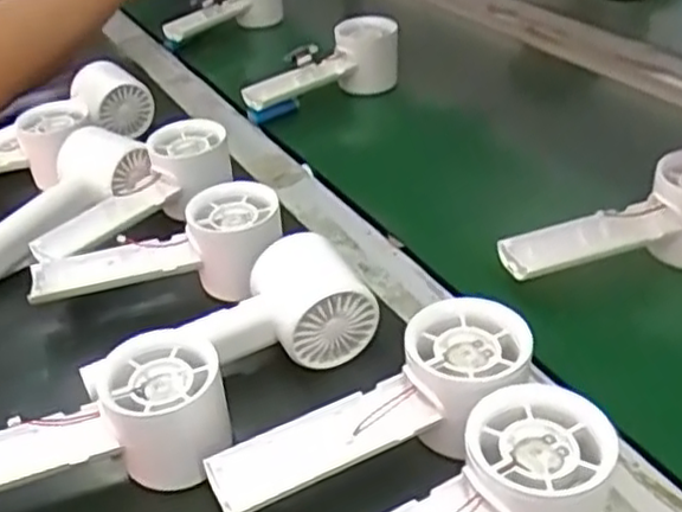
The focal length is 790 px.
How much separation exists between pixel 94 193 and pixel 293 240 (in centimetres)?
18.5

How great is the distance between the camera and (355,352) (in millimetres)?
439

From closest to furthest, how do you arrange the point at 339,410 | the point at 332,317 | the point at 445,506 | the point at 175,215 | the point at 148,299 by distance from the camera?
the point at 445,506 → the point at 339,410 → the point at 332,317 → the point at 148,299 → the point at 175,215

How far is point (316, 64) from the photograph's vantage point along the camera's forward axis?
0.724 m

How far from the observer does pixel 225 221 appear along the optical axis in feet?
1.601

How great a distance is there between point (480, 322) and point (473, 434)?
0.236 feet

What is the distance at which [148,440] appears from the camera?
35.4 centimetres

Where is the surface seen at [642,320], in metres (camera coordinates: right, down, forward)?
(0.187, 0.040, 0.503)

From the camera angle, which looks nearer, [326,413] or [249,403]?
[326,413]

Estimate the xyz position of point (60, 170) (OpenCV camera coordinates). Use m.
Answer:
(-0.208, -0.064, 0.574)

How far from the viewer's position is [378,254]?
52.3cm

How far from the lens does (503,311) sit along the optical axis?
382mm

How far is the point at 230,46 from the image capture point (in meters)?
0.899

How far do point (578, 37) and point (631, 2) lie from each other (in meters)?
0.120

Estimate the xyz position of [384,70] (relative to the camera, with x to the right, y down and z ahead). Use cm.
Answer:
(4.0, -17.3, 73.8)

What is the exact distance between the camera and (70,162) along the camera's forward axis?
568mm

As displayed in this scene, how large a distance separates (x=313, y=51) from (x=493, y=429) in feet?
1.545

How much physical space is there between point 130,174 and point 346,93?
0.249 metres

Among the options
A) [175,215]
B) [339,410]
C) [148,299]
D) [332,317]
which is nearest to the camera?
[339,410]

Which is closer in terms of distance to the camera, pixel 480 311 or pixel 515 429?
pixel 515 429

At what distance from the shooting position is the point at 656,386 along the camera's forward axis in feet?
1.682

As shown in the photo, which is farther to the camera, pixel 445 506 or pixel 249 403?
pixel 249 403

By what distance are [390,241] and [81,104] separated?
29.7 centimetres
